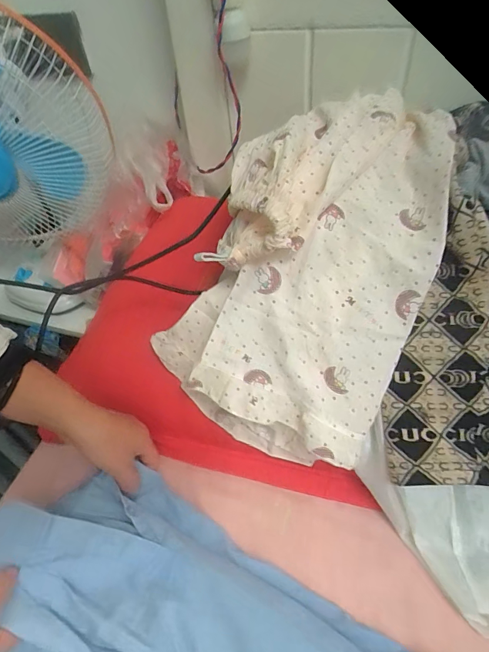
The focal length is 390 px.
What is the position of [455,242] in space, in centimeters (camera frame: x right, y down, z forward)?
(19.2, -7.6, 35.6)

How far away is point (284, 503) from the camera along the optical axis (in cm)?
42.3

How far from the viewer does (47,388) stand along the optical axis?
13.95 inches

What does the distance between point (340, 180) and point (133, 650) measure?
17.07 inches

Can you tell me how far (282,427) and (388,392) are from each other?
0.111 meters

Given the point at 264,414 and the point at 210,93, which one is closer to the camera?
the point at 264,414

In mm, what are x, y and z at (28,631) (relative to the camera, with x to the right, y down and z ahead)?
(-178, 252, 323)

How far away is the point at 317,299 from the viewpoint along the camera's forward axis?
348 mm

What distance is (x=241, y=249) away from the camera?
1.153 feet

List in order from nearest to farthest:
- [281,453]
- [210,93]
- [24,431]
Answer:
1. [281,453]
2. [210,93]
3. [24,431]

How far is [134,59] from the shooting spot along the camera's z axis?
2.227ft

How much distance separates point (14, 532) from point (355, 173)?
0.451 m

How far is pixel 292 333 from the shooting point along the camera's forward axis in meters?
0.354

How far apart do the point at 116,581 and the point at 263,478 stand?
0.171 metres

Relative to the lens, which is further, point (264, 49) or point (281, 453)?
point (264, 49)

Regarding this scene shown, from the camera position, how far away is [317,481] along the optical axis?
43.2cm

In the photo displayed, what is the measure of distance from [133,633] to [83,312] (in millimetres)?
495

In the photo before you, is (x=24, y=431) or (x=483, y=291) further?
(x=24, y=431)

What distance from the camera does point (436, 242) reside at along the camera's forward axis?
34.1cm

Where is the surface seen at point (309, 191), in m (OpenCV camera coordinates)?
(0.059, -0.123, 0.359)

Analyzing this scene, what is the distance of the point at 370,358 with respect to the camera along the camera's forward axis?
354 millimetres

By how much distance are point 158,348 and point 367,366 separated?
8.67 inches

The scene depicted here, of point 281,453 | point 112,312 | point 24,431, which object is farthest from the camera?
point 24,431
